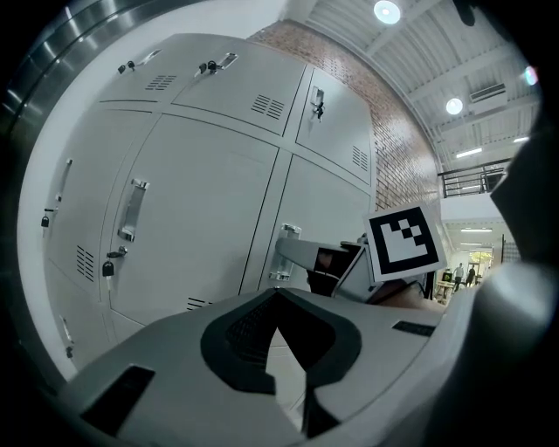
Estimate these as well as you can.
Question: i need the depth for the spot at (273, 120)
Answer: 9.7 in

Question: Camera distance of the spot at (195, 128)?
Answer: 7.7 in

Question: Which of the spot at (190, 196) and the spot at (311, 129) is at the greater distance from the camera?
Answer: the spot at (311, 129)

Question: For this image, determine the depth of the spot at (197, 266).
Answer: 7.5 in

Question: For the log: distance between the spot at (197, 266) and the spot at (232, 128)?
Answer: 10.3 in

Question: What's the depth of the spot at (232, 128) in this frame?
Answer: 8.6 in

